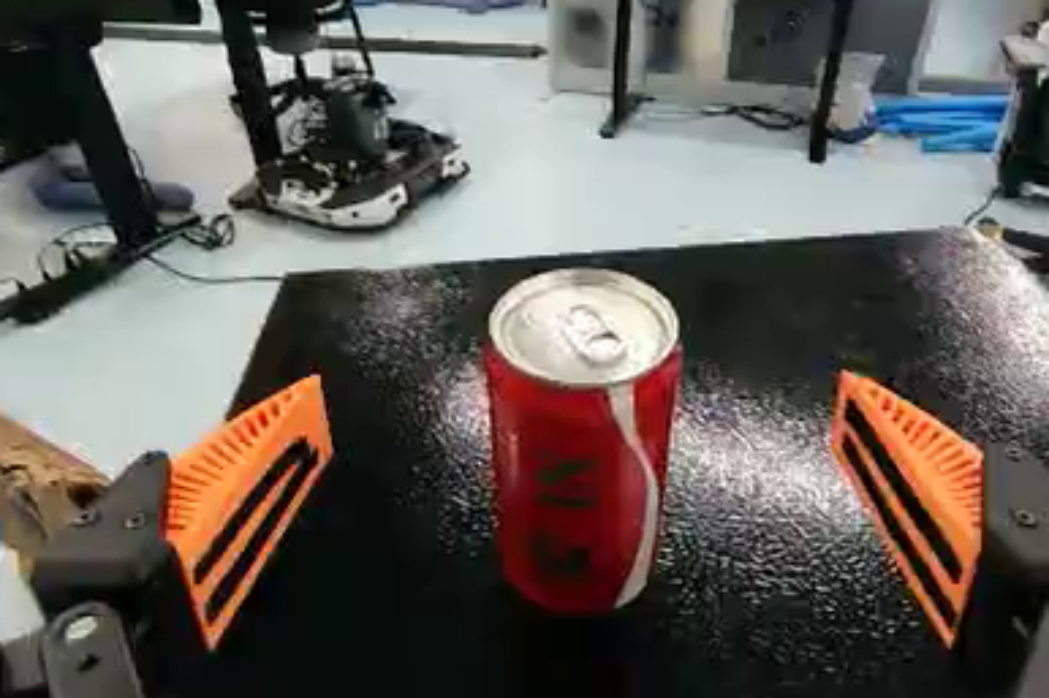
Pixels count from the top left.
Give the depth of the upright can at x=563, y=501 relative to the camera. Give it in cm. 19.2 cm.
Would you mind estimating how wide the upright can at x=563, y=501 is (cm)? 5.3 cm.
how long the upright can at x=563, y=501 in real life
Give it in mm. 115 mm.
